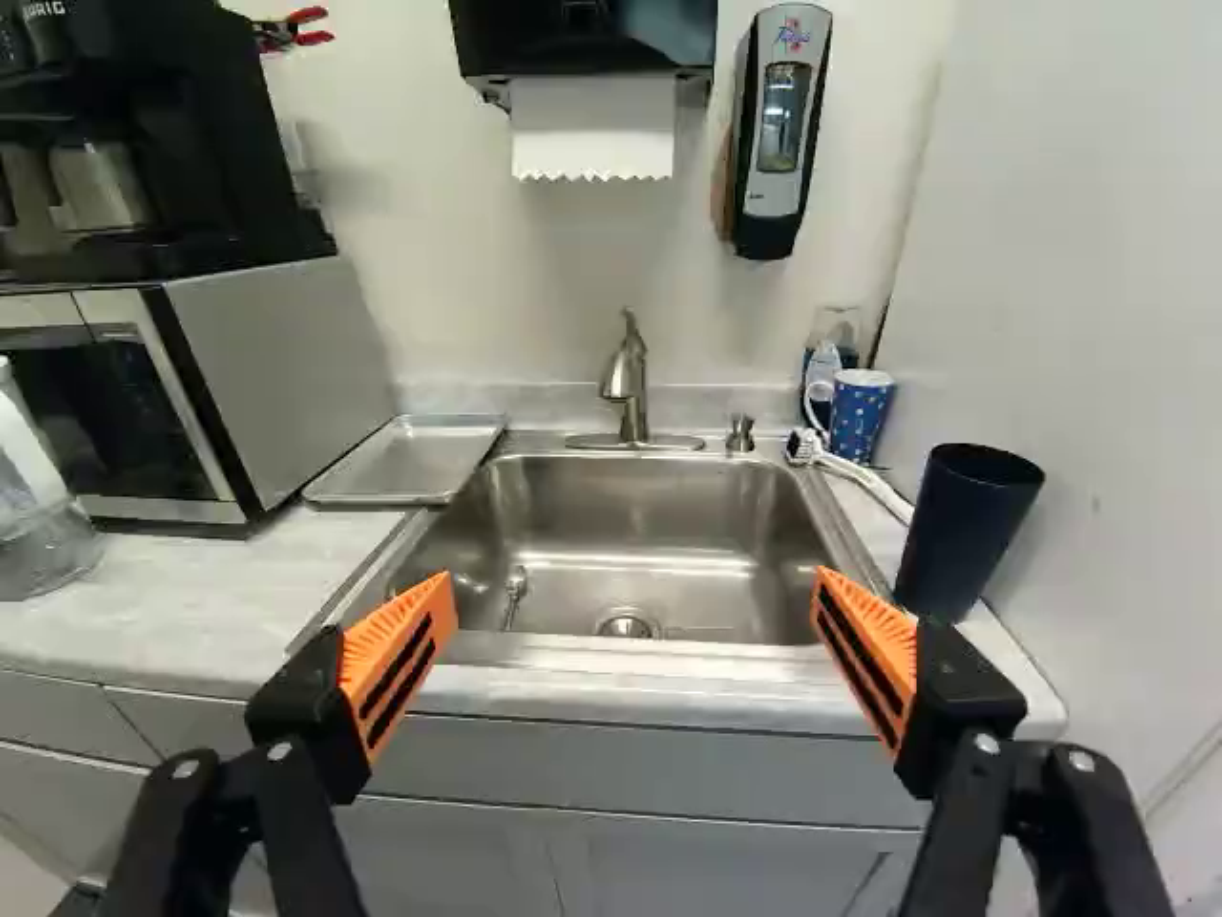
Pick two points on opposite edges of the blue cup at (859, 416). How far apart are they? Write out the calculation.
Physical size ≈ 7.7 cm
Endpoints: (834, 414), (885, 418)
Apparent size = √((885 - 834)² + (418 - 414)²) = 51 px
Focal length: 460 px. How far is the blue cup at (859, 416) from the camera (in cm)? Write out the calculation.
Depth = focal length × physical size / apparent size = 460 × 7.7 / 51 = 69.5 cm
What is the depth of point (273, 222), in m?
0.619
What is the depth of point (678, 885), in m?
0.590
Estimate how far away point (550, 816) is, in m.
0.502
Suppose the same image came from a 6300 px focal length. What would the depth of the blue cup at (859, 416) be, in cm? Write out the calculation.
Depth = focal length × physical size / apparent size = 6300 × 7.7 / 51 = 951.2 cm
